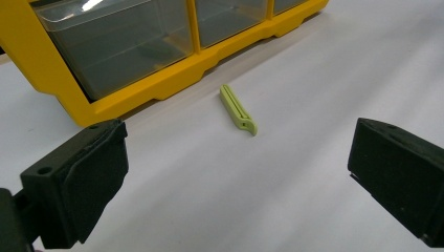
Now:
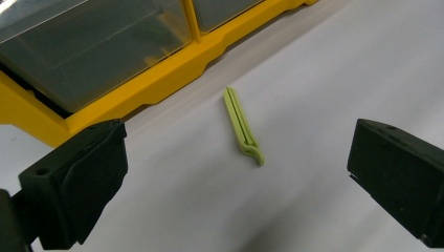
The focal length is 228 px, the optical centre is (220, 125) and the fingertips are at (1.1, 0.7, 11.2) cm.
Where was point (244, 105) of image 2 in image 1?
[238, 96]
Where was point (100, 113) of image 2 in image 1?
[118, 101]
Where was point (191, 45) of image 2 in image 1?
[192, 56]
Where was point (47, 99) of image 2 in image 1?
[81, 86]
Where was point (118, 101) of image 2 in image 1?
[134, 92]
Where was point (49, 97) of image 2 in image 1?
[83, 84]
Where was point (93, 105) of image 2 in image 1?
[113, 95]
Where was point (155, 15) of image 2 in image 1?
[161, 37]
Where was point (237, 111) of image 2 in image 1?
[232, 99]
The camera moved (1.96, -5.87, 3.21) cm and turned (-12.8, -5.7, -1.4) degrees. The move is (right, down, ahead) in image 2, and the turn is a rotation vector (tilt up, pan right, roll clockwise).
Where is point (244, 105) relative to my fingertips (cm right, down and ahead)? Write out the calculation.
Match in image 1: (238, 96)
Lens distortion: small
Without the rotation = (238, 96) rotated by (12.8, 5.7, 1.4) degrees = (264, 42)
Parallax in y = 42 - 105 = -63 px
Pixels from centre = 42 - 125 = -83 px
Depth = (focal length × move down - pixels from centre × move ahead) / parallax = (228 × (-5.87) - (-83) × 3.21) / (-63) = (-1338.36 - (-266.43)) / (-63) = -1071.93 / (-63) = 17.0 cm
Right of the camera = (x - centre x) × depth / focal length = (244 - 220) × 17.0 / 228 = 1.8 cm
Down from the camera = (y - centre y) × depth / focal length = (105 - 125) × 17.0 / 228 = -1.5 cm
From the fingertips = (right, down, depth) - fingertips = (1.8, -1.5, 17.0) - (1.1, 0.7, 11.2) = (0.7, -2.2, 5.8) cm
Would the fingertips close on that exact spot? no
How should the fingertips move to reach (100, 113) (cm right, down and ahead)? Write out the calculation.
Match in image 1: (118, 101)
Lens distortion: small
Without the rotation = (118, 101) rotated by (12.8, 5.7, 1.4) degrees = (141, 47)
Parallax in y = 47 - 113 = -66 px
Pixels from centre = 47 - 125 = -78 px
Depth = (focal length × move down - pixels from centre × move ahead) / parallax = (228 × (-5.87) - (-78) × 3.21) / (-66) = (-1338.36 - (-250.38)) / (-66) = -1087.98 / (-66) = 16.5 cm
Right of the camera = (x - centre x) × depth / focal length = (100 - 220) × 16.5 / 228 = -8.7 cm
Down from the camera = (y - centre y) × depth / focal length = (113 - 125) × 16.5 / 228 = -0.9 cm
From the fingertips = (right, down, depth) - fingertips = (-8.7, -0.9, 16.5) - (1.1, 0.7, 11.2) = (-9.8, -1.6, 5.3) cm
Would the fingertips close on that exact spot? no
